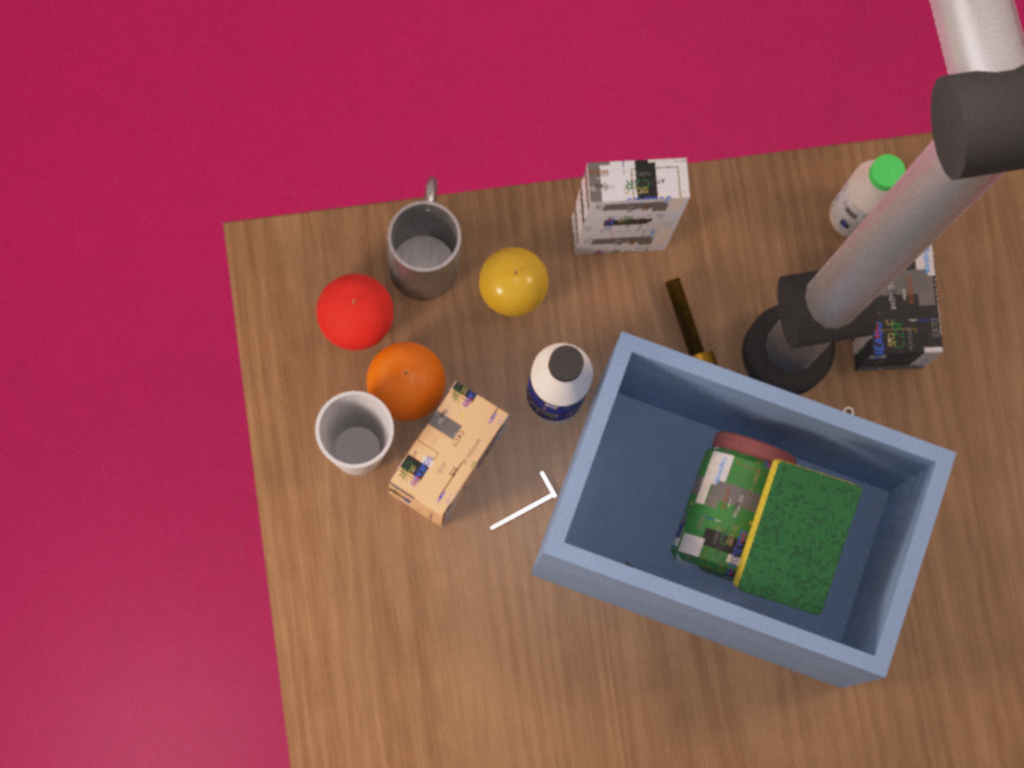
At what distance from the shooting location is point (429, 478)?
5.712 ft

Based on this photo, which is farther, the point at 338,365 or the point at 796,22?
the point at 796,22

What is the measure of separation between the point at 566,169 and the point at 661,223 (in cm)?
104.4

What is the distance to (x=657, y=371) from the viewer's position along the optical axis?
5.603ft

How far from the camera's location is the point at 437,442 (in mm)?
1748

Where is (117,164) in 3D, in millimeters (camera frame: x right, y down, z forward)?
(-553, -308, 2777)

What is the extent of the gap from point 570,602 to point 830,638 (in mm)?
239

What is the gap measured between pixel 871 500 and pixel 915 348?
149 millimetres

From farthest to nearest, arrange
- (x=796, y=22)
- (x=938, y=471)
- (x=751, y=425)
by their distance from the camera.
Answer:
(x=796, y=22) > (x=751, y=425) > (x=938, y=471)

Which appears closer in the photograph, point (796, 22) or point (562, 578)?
point (562, 578)

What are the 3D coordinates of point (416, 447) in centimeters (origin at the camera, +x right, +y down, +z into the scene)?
(-8.4, 5.6, 174.6)

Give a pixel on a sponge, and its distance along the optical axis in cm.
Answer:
(797, 537), 165.6 cm

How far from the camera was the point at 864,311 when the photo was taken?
1645 mm

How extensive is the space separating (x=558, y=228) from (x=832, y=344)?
0.278m

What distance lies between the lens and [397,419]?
179.2 centimetres

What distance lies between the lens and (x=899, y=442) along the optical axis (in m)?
1.670

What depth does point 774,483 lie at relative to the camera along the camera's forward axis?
1653mm

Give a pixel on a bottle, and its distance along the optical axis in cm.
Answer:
(558, 383), 171.1 cm

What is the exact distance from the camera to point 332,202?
109.51 inches
